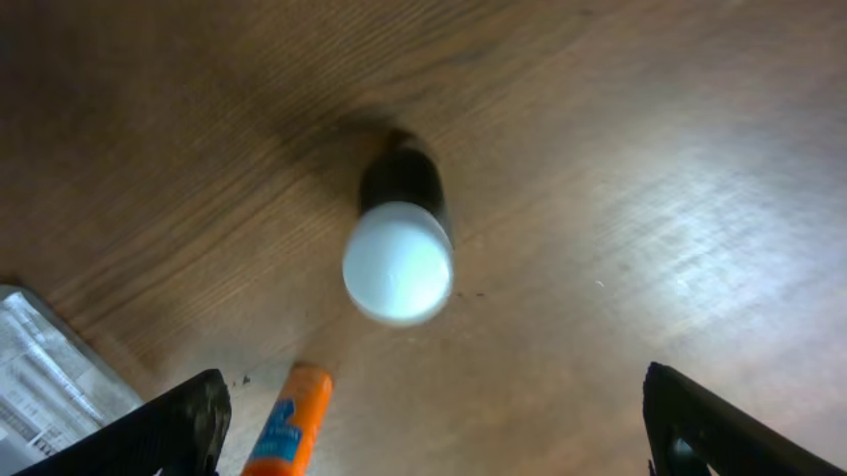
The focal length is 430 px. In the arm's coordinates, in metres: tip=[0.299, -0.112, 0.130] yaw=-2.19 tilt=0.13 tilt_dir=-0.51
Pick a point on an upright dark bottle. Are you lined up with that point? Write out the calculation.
Upright dark bottle: at (399, 258)
Where the gripper would land: (420, 333)
Offset right in the image ≈ -0.006 m
Offset up in the image ≈ 0.023 m
Image right, in the arm's axes = (cos(yaw), sin(yaw)) = (cos(-2.19), sin(-2.19)) = (-0.580, -0.814)
Image up, in the arm's axes = (-sin(yaw), cos(yaw)) = (0.814, -0.580)
Move = offset right × image right + offset up × image up = -0.006 × (-0.580, -0.814) + 0.023 × (0.814, -0.580) = (0.022, -0.008) m
New position = tip + move = (0.299, -0.112) + (0.022, -0.008) = (0.321, -0.120) m
Distance to move = √(0.022² + (-0.008)²) = 0.023 m
Lined up (within 0.02 m)? 0.023 ≥ 0.02, so no
